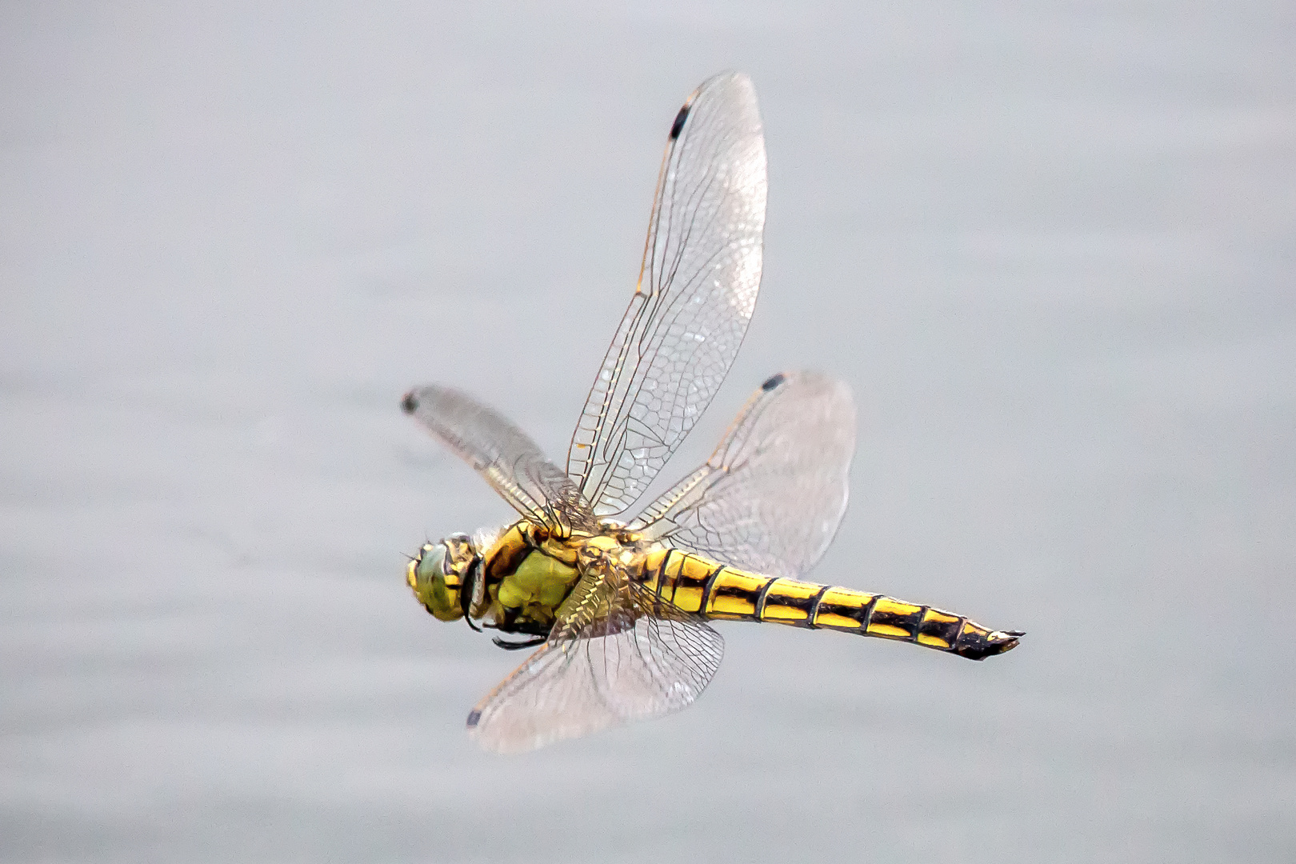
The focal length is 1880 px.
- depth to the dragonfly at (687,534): 0.146 m
